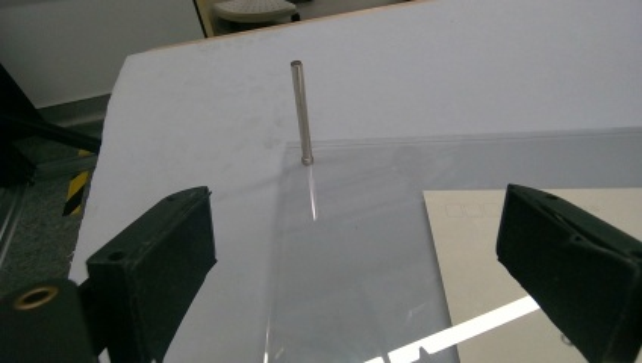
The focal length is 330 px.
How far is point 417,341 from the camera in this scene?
0.14 meters

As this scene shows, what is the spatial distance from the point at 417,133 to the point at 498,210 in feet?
0.25

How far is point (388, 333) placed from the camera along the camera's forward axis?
142 millimetres

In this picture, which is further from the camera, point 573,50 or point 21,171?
point 21,171

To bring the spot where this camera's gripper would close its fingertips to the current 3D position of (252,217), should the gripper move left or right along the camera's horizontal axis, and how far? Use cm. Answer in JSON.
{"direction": "left", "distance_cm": 4.9}

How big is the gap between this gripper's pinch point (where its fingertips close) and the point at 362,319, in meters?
0.06

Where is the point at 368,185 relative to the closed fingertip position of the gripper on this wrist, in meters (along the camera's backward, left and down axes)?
(-0.087, -0.019, -0.005)

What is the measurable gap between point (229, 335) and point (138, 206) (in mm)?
104

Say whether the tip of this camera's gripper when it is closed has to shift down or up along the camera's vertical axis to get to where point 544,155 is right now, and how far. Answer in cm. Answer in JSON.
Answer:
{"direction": "up", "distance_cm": 2.4}

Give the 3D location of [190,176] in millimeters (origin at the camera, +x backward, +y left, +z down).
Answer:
(-214, 86, -4)

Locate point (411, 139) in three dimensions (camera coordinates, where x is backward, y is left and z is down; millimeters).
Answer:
(-225, -61, -29)

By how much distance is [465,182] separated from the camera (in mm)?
196

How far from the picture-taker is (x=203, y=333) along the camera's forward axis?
0.483 ft

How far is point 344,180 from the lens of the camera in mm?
203

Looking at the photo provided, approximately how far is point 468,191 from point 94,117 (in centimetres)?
148.9

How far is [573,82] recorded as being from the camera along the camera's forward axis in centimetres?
25.9

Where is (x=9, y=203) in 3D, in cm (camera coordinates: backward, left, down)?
(-108.3, 103.4, 7.2)

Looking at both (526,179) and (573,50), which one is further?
(573,50)

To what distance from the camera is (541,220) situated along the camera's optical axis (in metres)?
0.08

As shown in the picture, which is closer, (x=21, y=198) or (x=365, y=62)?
(x=365, y=62)

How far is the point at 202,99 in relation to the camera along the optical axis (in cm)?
27.4

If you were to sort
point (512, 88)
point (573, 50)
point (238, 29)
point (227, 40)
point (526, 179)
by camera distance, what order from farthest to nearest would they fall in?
point (238, 29) → point (227, 40) → point (573, 50) → point (512, 88) → point (526, 179)

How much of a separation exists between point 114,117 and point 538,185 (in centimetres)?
30.8

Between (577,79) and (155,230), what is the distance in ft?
1.05

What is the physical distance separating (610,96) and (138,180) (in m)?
0.34

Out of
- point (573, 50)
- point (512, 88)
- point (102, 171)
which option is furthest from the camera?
point (573, 50)

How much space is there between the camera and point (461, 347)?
13.7 cm
